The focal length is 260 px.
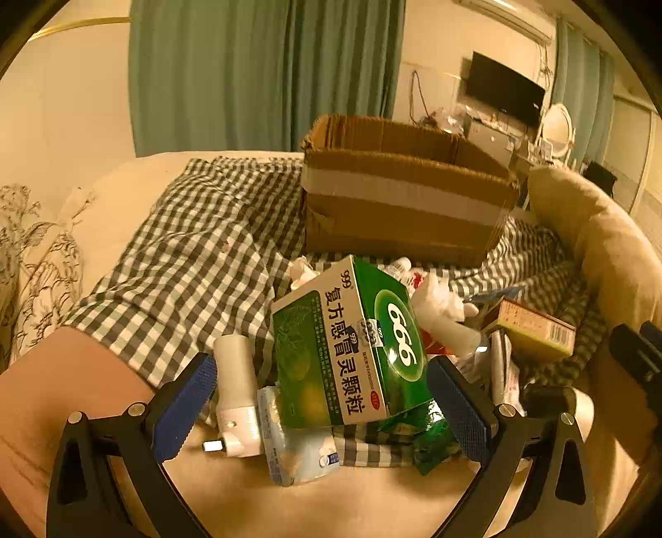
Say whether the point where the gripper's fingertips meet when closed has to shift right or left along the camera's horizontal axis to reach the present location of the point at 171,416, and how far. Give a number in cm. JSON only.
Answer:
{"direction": "left", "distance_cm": 5.0}

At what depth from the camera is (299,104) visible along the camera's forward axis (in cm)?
175.5

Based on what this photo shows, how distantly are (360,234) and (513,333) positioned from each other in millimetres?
201

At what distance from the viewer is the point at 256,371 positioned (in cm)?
20.8

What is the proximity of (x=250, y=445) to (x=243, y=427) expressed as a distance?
0.045 ft

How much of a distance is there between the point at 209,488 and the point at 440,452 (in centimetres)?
17.7

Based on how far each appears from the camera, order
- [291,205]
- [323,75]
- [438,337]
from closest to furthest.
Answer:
1. [438,337]
2. [291,205]
3. [323,75]

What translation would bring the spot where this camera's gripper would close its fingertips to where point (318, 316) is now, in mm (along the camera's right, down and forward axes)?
(-1, -17, 4)

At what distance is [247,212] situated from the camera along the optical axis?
324 millimetres

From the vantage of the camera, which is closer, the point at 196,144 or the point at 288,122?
the point at 196,144

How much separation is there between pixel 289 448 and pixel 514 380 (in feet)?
0.640

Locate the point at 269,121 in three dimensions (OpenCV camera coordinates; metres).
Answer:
(-0.418, -1.309, 1.735)

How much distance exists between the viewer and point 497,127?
47.75 inches

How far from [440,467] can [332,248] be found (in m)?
0.267

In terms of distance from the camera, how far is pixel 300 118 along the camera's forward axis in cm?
185.6

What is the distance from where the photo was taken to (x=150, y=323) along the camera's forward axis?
0.175 metres

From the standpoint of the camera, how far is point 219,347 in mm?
190

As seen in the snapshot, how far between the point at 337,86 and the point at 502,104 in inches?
54.22

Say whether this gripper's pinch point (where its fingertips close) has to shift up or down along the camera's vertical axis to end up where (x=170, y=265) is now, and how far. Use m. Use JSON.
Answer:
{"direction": "up", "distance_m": 0.053}

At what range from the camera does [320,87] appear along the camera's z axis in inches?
64.36

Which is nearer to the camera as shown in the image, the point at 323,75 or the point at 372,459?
the point at 372,459

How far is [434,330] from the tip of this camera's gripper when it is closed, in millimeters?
100

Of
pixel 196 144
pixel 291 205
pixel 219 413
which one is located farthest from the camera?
pixel 196 144

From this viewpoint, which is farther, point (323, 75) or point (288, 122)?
point (288, 122)

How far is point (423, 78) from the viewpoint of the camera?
1.381 meters

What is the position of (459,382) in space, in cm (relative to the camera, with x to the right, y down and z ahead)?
(5.1, 3.7, 7.9)

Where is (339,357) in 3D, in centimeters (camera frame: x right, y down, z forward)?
(0.9, 3.6, 12.1)
